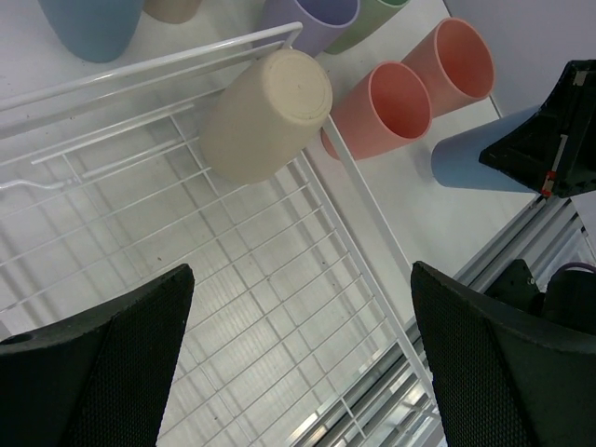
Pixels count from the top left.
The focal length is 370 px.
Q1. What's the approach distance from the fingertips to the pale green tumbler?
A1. 0.312m.

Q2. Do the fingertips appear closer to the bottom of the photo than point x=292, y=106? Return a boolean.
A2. True.

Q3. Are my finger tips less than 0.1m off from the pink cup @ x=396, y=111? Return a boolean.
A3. False

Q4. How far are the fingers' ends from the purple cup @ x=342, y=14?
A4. 0.298m.

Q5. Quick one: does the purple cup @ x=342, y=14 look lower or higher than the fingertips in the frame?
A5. Higher.

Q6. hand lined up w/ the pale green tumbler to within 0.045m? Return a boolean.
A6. False

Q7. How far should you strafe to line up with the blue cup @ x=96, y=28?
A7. 0.148m to the left.

